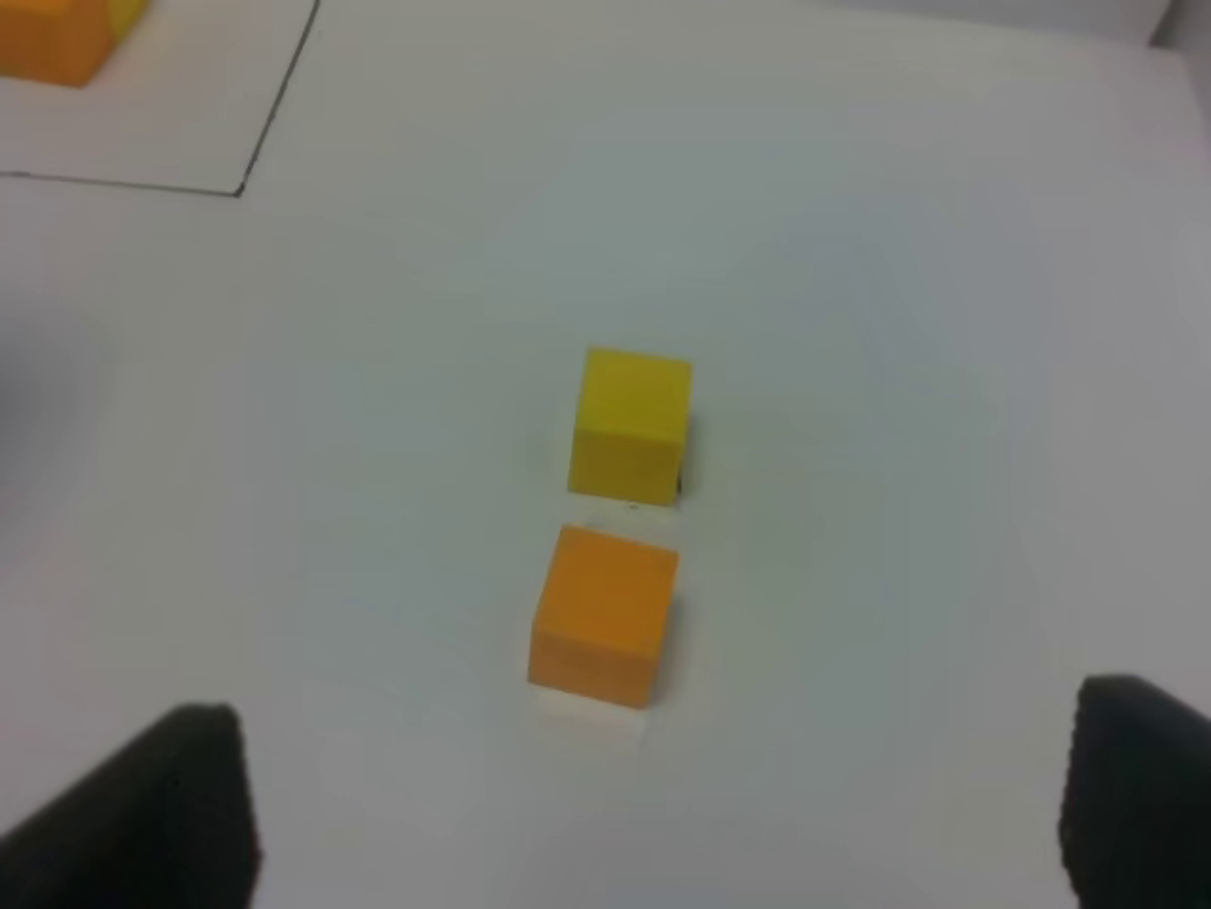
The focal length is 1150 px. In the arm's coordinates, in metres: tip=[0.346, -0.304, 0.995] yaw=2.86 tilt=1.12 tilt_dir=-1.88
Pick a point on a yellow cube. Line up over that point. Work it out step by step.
Yellow cube: at (631, 419)
Spot straight below the gripper: below the image
Error right in the image: about 0.025 m
Error up in the image: about 0.225 m
Image right, in the arm's axes = (cos(yaw), sin(yaw)) = (cos(2.86), sin(2.86)) = (-0.961, 0.278)
Image up, in the arm's axes = (-sin(yaw), cos(yaw)) = (-0.278, -0.961)
Move = error right * image right + error up * image up = 0.025 * (-0.961, 0.278) + 0.225 * (-0.278, -0.961) = (-0.087, -0.209) m
Goal = tip + move = (0.346, -0.304) + (-0.087, -0.209) = (0.259, -0.513) m
Distance to move = sqrt((-0.087)^2 + (-0.209)^2) = 0.226 m
Lined up before the move (within 0.02 m)? 0.226 >= 0.02, so no
